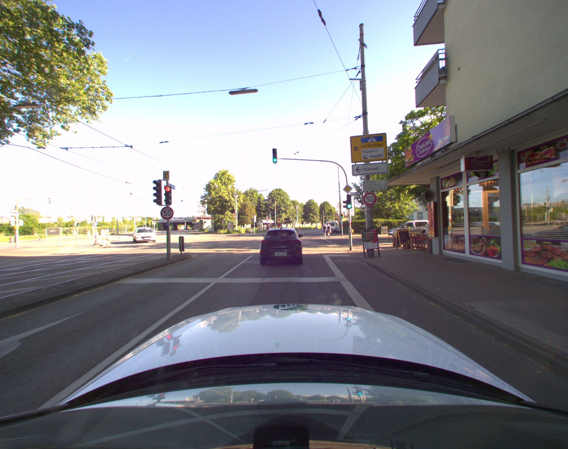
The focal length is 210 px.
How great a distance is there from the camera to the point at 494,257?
20.3ft

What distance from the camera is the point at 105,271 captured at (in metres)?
7.47

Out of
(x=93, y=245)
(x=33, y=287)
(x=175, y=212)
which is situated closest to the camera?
(x=33, y=287)

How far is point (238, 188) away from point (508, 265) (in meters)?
55.3

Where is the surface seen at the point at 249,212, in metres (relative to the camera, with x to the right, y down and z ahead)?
(-9.83, -2.85, 54.86)

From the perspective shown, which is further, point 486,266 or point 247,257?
point 247,257

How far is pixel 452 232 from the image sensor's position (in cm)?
883

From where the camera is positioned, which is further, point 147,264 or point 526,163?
point 147,264

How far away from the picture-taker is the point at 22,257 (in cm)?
1300

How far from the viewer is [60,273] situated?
7280mm

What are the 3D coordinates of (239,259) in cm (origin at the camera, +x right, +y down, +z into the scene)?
(-216, 161, 942)

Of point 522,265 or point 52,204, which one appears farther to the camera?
point 52,204

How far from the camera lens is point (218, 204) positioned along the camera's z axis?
50.1 m

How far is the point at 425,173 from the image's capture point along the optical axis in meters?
8.24

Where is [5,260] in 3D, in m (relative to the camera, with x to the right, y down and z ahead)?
(-15.63, 2.05, 11.76)

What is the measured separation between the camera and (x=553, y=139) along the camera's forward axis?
4.63 metres

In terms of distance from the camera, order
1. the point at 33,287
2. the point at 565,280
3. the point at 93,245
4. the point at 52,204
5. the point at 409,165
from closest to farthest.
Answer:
the point at 565,280, the point at 33,287, the point at 409,165, the point at 93,245, the point at 52,204

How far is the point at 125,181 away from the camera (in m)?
25.8

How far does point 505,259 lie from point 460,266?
3.29ft

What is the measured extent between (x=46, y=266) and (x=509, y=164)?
54.8 ft

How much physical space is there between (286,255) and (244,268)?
1598 millimetres

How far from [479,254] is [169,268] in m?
10.5

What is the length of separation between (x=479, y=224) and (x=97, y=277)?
38.9 feet
